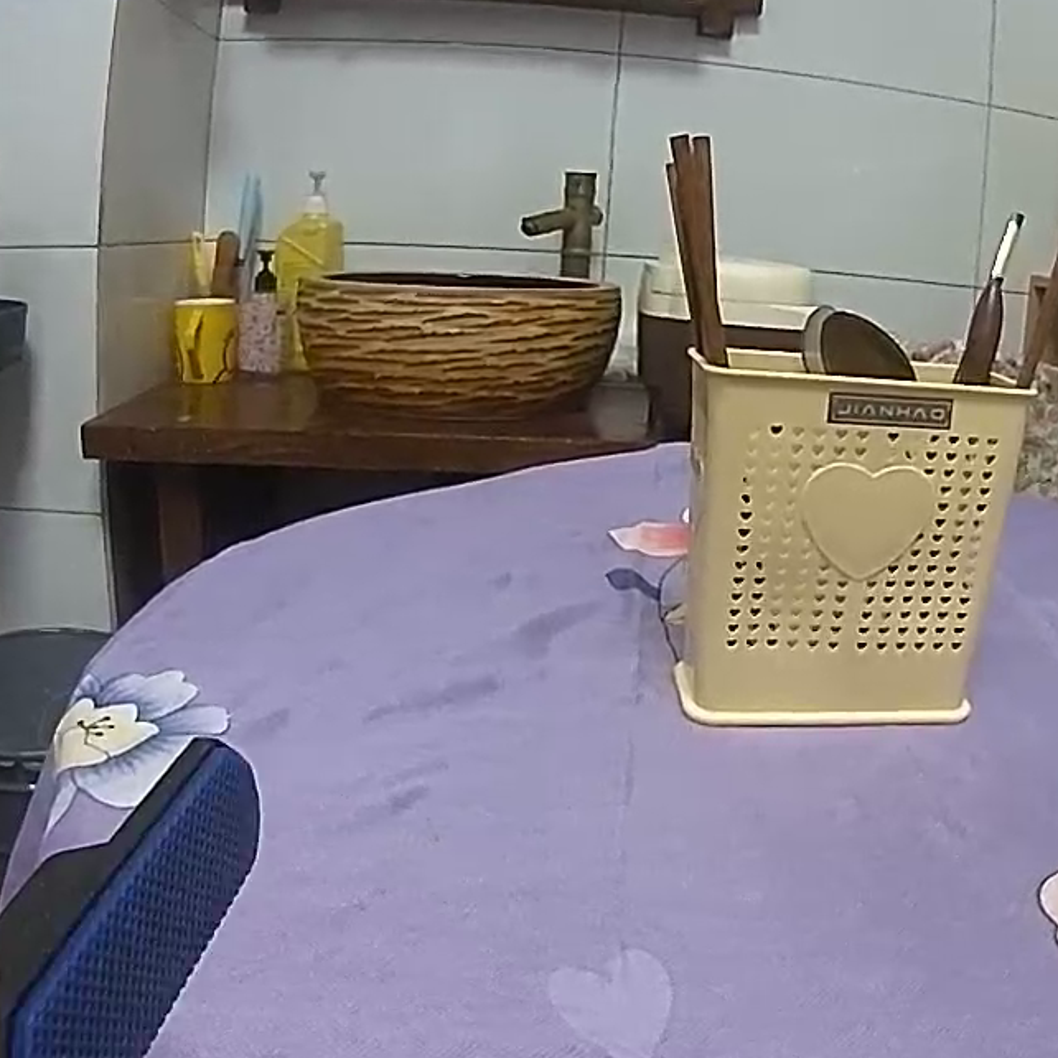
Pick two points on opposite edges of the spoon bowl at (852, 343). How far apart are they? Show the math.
Physical size ~ 4.3 cm
Opposite edges: (805, 337), (907, 353)
Apparent size = sqrt((907 - 805)**2 + (353 - 337)**2) = 103 px
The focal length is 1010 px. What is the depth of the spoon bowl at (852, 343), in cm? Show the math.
Depth = focal length * physical size / apparent size = 1010 * 4.3 / 103 = 42.2 cm
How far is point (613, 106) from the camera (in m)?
1.392
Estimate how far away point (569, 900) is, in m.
0.296
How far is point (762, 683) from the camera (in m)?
0.424
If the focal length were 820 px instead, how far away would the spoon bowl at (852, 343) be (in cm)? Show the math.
Depth = focal length * physical size / apparent size = 820 * 4.3 / 103 = 34.2 cm
